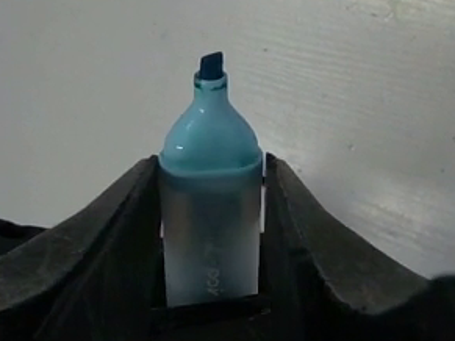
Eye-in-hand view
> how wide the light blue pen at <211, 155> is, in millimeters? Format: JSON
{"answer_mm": 23}
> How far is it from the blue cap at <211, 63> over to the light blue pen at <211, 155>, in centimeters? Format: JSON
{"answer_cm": 2.1}
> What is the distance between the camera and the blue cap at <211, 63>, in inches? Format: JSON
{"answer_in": 5.2}
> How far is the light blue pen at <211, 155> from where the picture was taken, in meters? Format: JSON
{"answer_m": 0.138}
